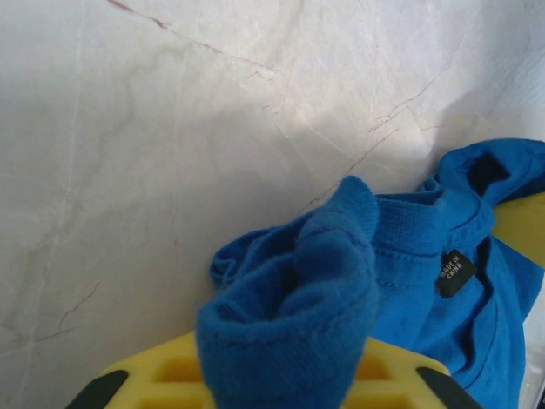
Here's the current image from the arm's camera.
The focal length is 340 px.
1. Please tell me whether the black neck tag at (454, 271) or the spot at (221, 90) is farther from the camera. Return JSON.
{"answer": "black neck tag at (454, 271)"}
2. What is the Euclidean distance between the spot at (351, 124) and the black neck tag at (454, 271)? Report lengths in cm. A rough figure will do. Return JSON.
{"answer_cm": 6}
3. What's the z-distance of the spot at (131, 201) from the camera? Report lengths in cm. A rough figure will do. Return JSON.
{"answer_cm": 7}
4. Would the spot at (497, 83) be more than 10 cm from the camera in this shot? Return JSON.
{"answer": true}
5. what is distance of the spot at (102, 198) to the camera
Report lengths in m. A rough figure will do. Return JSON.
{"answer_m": 0.07}
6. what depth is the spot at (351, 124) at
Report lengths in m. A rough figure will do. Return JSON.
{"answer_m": 0.12}
